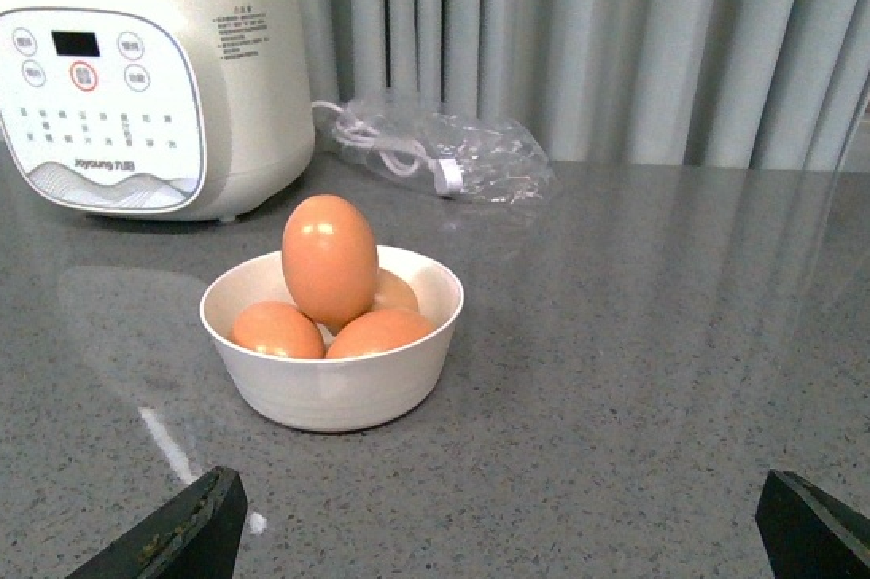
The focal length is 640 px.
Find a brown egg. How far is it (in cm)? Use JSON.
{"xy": [272, 328], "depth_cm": 27.4}
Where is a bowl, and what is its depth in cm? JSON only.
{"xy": [330, 393], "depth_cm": 25.6}
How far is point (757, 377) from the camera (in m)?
0.33
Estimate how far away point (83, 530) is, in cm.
23.0
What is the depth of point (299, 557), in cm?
22.2
